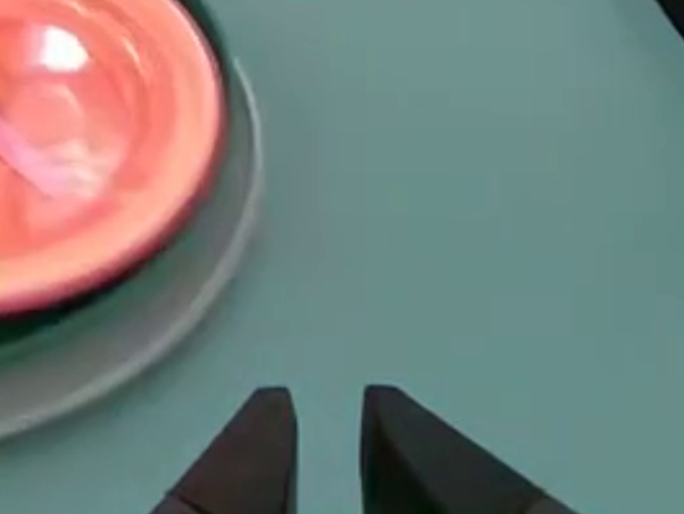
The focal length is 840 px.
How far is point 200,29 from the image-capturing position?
36.2cm

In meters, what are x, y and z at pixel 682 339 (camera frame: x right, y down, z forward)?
(0.135, 0.034, 0.353)

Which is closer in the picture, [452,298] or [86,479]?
[86,479]

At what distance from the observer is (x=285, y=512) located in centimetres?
7.4

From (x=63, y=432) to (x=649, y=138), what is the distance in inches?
11.94

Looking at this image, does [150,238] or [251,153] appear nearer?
[150,238]

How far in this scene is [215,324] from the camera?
1.042ft

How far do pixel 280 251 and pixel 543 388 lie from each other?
115 mm

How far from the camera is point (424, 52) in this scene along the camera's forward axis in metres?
0.430

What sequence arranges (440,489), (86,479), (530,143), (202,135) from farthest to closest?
(530,143), (202,135), (86,479), (440,489)

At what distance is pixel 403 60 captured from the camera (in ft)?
1.390

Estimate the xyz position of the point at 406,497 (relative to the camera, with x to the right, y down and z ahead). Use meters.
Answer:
(0.006, 0.024, 0.084)

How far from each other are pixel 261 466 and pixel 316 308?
24.9 centimetres

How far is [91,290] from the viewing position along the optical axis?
0.965 ft

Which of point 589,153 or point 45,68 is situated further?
point 589,153

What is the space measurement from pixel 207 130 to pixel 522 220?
14.2cm

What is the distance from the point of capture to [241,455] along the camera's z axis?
0.271ft

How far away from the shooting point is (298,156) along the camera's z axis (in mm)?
376

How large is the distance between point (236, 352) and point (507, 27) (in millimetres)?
242

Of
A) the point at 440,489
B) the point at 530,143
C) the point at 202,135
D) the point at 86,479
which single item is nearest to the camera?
the point at 440,489

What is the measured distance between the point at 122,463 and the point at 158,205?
0.317ft

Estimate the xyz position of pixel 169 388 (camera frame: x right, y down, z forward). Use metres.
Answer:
(-0.063, 0.048, 0.297)

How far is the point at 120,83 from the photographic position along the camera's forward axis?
349 millimetres
